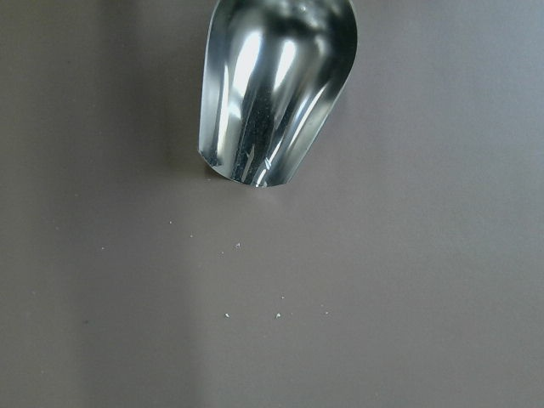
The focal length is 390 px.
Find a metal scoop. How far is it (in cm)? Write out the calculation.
Location: (280, 55)
Opposite edges: (203, 85), (337, 96)
Span in pixels = sqrt((337 - 203)**2 + (96 - 85)**2) = 134 px
Real span ~ 9.1 cm
Distance = focal length * real span / span in pixels = 390 * 9.1 / 134 = 26.5 cm
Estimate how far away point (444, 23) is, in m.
0.298
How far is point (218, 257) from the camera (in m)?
0.301
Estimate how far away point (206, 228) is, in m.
0.299
